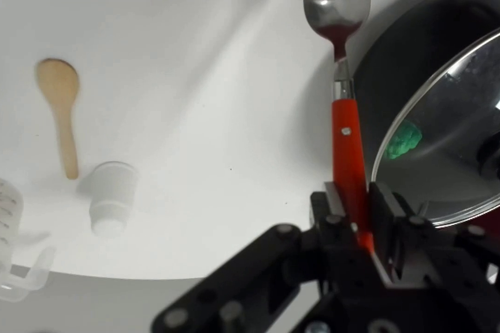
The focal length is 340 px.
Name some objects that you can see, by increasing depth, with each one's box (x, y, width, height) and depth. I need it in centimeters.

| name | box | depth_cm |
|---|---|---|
| wooden spoon | [36, 59, 44, 120] | 27.4 |
| white plastic cup | [89, 162, 49, 76] | 33.6 |

